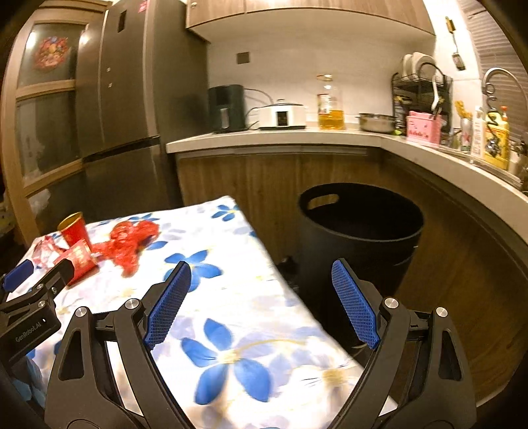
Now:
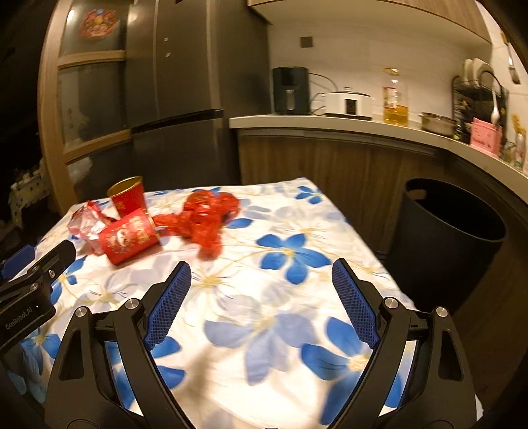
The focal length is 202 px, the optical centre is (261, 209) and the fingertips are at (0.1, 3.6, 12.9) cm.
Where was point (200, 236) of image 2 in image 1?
[119, 259]
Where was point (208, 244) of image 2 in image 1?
[126, 265]
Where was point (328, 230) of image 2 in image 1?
[232, 244]
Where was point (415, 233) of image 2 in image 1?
[305, 242]
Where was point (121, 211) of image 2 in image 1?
[69, 242]
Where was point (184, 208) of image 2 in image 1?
[111, 237]
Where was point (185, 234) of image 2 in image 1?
[113, 258]
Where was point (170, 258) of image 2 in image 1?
[105, 278]
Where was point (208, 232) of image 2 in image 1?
[125, 255]
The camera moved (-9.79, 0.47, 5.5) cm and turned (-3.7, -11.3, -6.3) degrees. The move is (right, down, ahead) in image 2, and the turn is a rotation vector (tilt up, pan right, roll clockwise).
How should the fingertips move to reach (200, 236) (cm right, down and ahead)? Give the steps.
In image 1: (119, 259)
Lens distortion: too large to triangulate
Depth by eye ≈ 23.6 cm
Right of the camera ≈ -7.4 cm
Down from the camera ≈ 3.3 cm
From the fingertips = (right, down, depth) − fingertips = (-7.4, 3.3, 23.6) − (0.1, 3.6, 12.9) = (-7.5, -0.3, 10.7) cm
Between the fingers? no
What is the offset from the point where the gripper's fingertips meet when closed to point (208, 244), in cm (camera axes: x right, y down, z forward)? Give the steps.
In image 1: (126, 265)
Lens distortion: too large to triangulate
Depth by eye ≈ 23.6 cm
Right of the camera ≈ -6.4 cm
Down from the camera ≈ 4.2 cm
From the fingertips = (right, down, depth) − fingertips = (-6.4, 4.2, 23.6) − (0.1, 3.6, 12.9) = (-6.5, 0.6, 10.7) cm
Between the fingers? no
